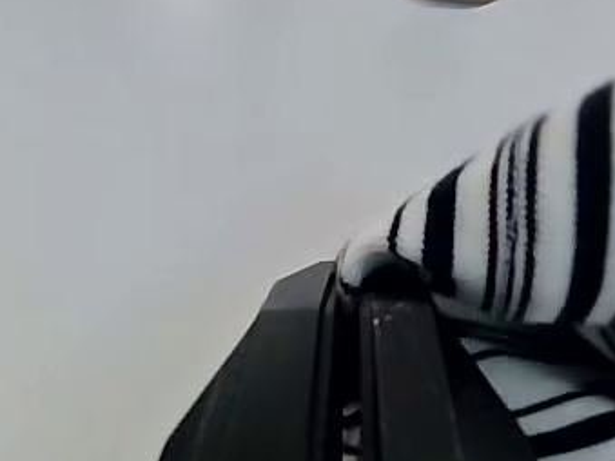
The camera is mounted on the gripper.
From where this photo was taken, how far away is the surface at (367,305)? about 7.2 centimetres
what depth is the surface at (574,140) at about 6.7 centimetres
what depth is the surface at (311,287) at about 7.5 centimetres
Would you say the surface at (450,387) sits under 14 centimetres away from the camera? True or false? true
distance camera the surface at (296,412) about 6.1 centimetres
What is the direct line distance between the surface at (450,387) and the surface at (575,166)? about 3.2 centimetres
